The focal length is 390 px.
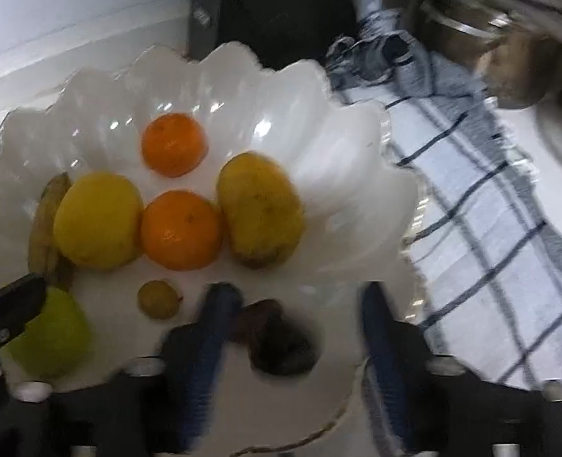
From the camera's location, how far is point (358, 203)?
0.736ft

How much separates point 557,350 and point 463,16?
0.29m

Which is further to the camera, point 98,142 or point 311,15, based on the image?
point 311,15

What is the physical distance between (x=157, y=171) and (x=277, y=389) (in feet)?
0.56

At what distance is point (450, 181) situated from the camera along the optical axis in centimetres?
28.0

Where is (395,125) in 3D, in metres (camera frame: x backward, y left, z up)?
(-0.320, -0.100, 0.088)

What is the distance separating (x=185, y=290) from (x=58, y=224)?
8.5cm

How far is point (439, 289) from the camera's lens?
232 mm

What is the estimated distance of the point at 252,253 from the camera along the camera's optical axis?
21.3 cm

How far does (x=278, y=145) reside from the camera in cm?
26.4

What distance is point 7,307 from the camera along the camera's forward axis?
0.12m

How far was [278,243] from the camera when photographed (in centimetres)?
21.4

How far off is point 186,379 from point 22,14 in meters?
0.41

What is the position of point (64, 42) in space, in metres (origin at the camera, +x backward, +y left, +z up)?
(-0.330, 0.232, 0.189)

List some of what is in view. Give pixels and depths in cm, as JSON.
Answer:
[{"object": "bowl", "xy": [351, 160], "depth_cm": 23.3}, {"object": "dark small fruit", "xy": [283, 347], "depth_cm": 19.3}]

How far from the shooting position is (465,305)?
223 mm

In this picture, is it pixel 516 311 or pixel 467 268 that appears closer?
pixel 516 311

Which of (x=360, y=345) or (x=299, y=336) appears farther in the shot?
(x=299, y=336)
